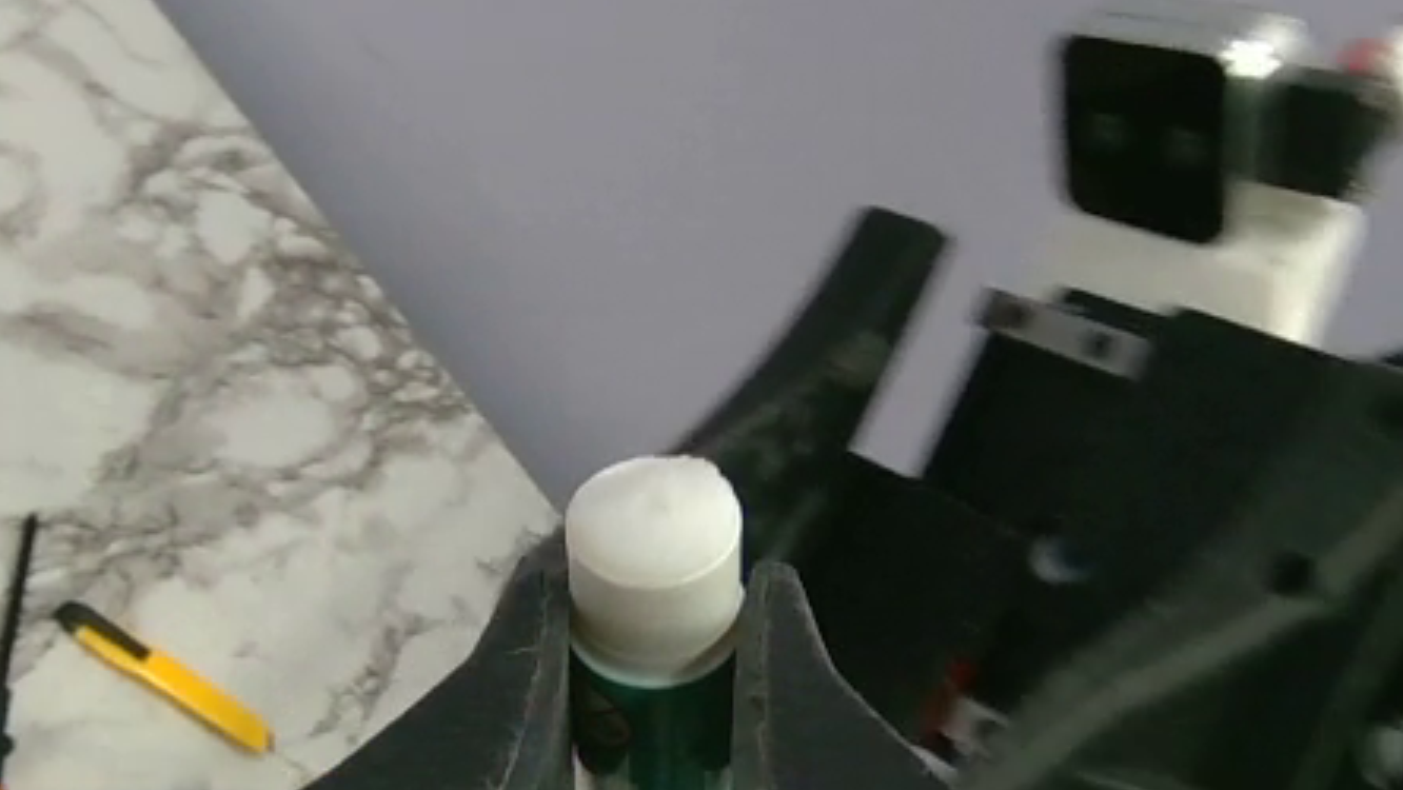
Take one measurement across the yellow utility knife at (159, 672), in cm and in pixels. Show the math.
True span ≈ 10.3 cm
Edges: (60, 611), (270, 741)
Span in the image = √((270 - 60)² + (741 - 611)²) = 247 px
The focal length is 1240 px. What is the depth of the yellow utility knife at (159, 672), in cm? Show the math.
Depth = focal length × true span / span in the image = 1240 × 10.3 / 247 = 51.7 cm
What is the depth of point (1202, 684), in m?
0.185
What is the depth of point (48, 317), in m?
0.566
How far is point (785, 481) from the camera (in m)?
0.247
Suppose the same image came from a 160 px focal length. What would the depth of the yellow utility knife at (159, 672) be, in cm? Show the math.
Depth = focal length × true span / span in the image = 160 × 10.3 / 247 = 6.7 cm
